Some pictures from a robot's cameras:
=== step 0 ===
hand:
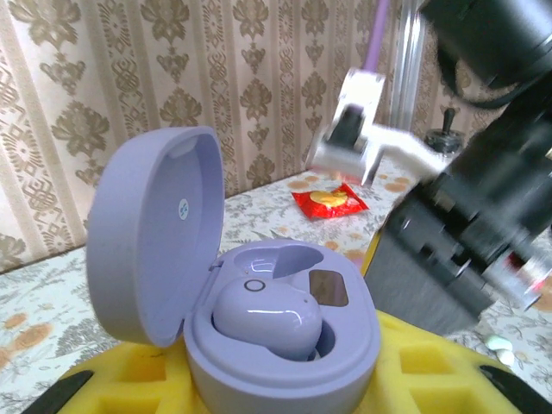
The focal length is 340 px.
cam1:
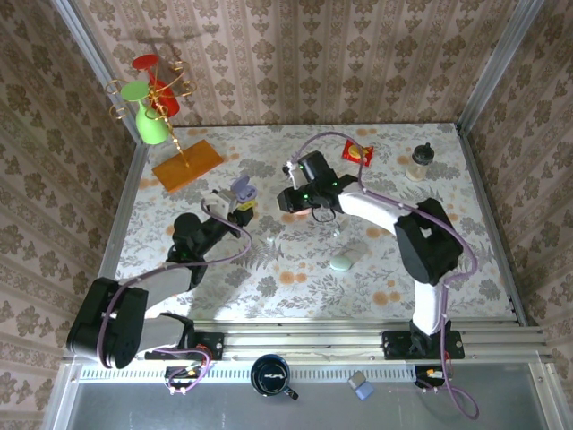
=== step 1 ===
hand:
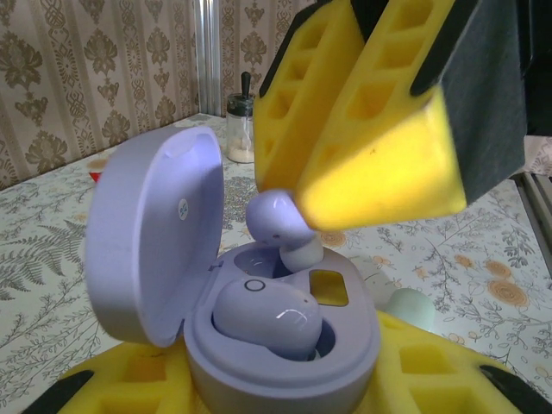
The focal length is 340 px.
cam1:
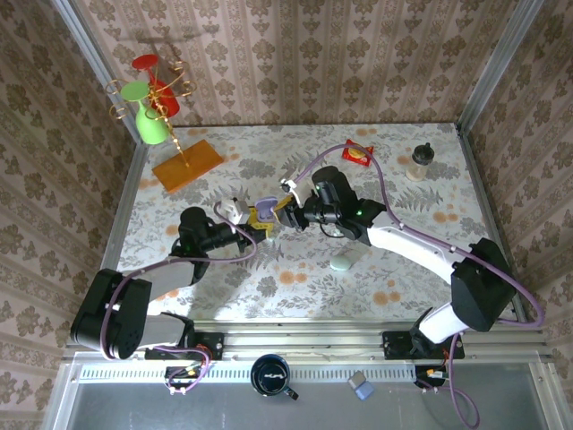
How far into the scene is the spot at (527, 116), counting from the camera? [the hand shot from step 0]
162 millimeters
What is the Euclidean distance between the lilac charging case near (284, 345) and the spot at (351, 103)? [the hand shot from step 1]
55 millimeters
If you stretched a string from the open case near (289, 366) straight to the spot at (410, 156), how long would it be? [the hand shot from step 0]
144 millimeters
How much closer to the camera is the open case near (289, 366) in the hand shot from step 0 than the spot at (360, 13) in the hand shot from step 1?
45 millimeters
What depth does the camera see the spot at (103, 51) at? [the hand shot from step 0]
429 millimeters
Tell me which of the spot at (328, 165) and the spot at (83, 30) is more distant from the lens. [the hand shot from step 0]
The spot at (83, 30)
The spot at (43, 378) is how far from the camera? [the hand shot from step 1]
250 millimeters
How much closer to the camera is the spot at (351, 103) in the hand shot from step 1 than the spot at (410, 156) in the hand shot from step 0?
92 millimeters
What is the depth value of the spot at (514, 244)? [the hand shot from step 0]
137 millimeters
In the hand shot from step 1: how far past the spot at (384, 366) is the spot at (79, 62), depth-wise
484 millimeters
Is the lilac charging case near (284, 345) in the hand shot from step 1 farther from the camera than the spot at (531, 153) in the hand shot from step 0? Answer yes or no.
No
